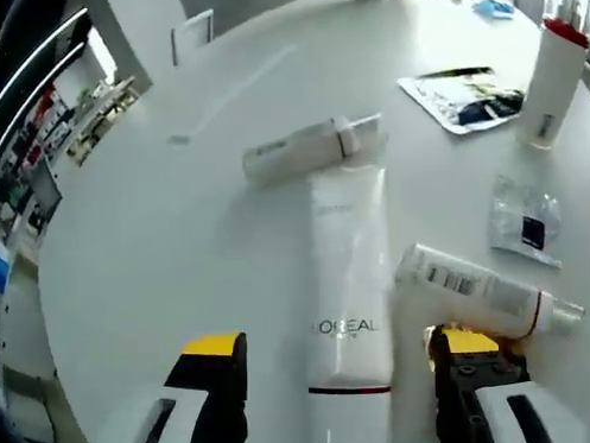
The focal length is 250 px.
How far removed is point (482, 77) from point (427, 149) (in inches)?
6.86

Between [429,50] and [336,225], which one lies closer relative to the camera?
[336,225]

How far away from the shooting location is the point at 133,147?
40.1cm

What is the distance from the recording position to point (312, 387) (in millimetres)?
101

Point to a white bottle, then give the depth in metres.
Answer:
(482, 286), 0.095 metres

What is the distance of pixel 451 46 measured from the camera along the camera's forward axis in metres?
0.280

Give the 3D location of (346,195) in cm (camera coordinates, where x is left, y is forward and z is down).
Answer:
(-3.4, 16.8, -1.8)

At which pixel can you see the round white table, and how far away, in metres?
(166, 244), 0.223 metres

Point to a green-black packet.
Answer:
(464, 97)

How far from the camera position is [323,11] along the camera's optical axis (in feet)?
1.956

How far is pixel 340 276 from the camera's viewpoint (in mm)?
130

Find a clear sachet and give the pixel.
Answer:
(527, 220)

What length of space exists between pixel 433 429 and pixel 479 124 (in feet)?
0.822

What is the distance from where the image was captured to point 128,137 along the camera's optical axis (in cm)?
45.6

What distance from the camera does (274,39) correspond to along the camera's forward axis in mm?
491

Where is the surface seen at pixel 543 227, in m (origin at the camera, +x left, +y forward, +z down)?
(-0.176, 0.114, 0.003)

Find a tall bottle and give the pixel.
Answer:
[552,70]

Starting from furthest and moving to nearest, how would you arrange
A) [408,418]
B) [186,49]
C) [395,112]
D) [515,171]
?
[186,49] → [395,112] → [515,171] → [408,418]

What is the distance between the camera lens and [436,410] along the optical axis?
9.2cm

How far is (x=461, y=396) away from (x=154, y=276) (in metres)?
0.242

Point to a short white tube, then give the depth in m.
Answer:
[309,150], 0.191 m

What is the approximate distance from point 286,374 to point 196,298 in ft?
0.301

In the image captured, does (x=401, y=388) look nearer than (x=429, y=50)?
Yes
